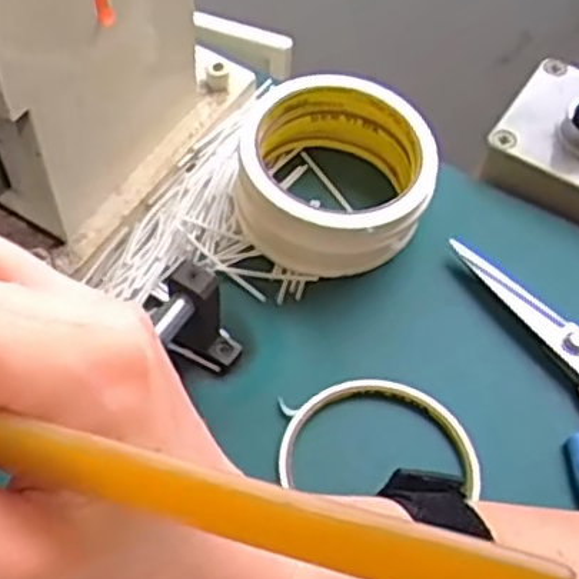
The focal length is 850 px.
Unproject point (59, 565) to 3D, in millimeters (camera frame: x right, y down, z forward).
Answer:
(-45, 54, 161)

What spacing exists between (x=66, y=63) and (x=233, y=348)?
14.7cm

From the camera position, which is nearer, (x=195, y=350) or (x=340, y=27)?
(x=195, y=350)

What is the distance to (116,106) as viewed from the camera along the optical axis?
0.402 m

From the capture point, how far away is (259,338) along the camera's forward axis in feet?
1.336

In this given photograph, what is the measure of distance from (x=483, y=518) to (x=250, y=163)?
223mm

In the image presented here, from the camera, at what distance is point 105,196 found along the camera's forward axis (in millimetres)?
429

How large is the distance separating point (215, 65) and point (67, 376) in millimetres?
340

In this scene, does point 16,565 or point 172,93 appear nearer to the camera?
point 16,565

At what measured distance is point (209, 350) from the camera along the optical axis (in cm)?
39.8

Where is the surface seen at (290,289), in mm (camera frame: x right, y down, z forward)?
(0, 0, 428)

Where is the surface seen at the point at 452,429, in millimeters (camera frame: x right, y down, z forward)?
(72, 63, 391)

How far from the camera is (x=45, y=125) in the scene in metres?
0.352

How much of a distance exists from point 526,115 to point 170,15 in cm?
20.1

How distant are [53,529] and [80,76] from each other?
24.5 centimetres

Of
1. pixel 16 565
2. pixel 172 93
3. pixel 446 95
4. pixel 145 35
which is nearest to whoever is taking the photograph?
pixel 16 565

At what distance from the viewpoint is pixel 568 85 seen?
0.487m

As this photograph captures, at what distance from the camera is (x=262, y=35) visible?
2.055 ft

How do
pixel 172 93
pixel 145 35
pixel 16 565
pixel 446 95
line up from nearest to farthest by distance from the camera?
pixel 16 565 < pixel 145 35 < pixel 172 93 < pixel 446 95

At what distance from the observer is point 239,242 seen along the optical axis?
44.0 cm

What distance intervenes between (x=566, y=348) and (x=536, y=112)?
140 mm

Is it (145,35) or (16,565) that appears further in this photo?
(145,35)

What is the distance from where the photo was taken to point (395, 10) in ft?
4.076
